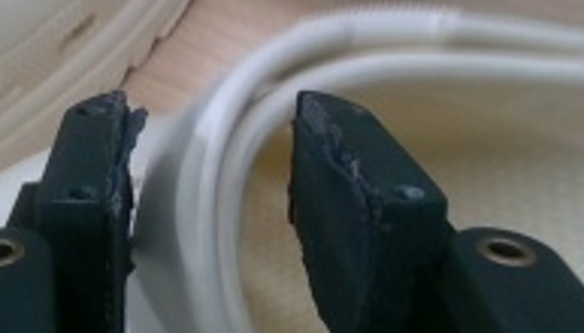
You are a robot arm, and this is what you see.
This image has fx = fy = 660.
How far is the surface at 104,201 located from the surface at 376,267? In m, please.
It's about 0.032 metres.
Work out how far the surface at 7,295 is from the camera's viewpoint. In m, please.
The depth is 0.061 metres.
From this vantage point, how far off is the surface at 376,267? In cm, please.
Roughly 7.9 centimetres from the viewpoint.
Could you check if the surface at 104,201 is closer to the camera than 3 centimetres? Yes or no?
No
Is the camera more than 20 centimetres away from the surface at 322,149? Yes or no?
No
